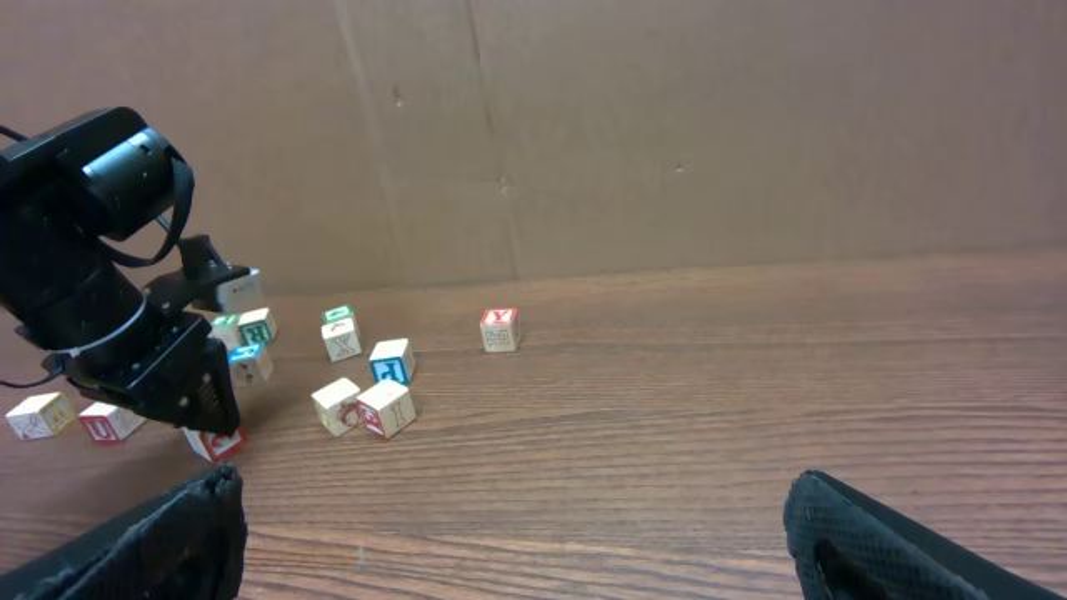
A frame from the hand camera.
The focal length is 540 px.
Can you estimate how wide the small white letter cube at pixel x=335, y=399 actually is?
0.030 m
What's the depth of the small white letter cube at pixel x=335, y=399 in this frame?
0.425 m
